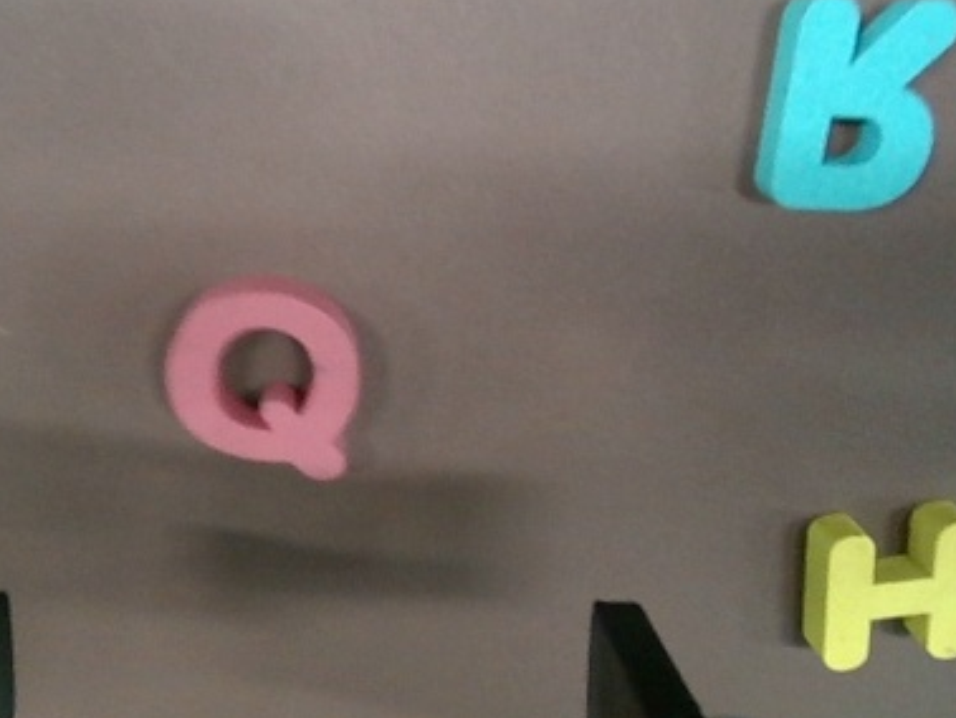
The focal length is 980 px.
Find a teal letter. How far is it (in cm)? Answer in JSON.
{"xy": [843, 72], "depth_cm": 15.2}
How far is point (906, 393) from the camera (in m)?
0.179
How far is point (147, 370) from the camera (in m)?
0.173
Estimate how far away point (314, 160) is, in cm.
16.1
